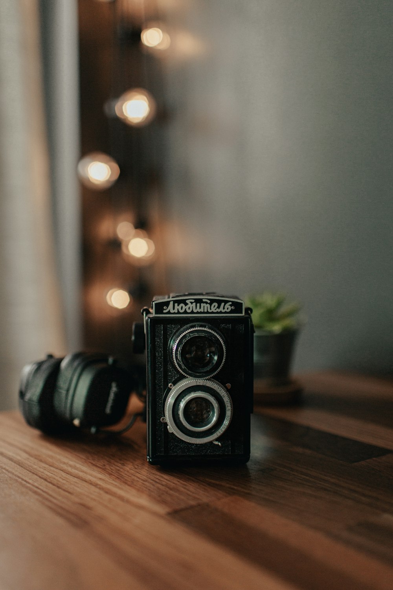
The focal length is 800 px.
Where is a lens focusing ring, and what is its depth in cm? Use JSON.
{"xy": [185, 397], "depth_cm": 63.1}
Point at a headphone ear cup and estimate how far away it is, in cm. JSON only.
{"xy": [39, 394], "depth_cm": 69.8}
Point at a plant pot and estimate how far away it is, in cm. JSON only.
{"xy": [273, 357], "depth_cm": 83.2}
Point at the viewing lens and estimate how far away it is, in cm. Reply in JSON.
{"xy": [199, 353], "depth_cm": 64.0}
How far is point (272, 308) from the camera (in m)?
0.841
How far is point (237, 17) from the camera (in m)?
1.093
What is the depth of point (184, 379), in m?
0.633
